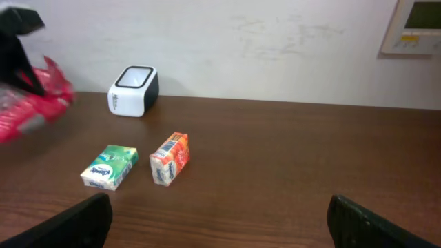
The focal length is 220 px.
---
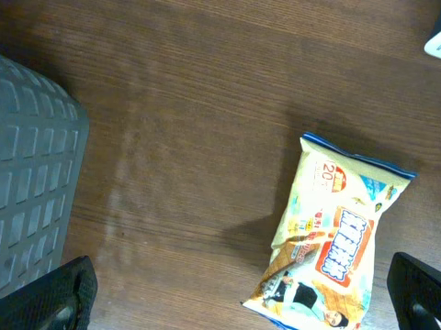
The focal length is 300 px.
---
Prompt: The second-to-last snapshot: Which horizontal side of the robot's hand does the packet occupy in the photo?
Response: left

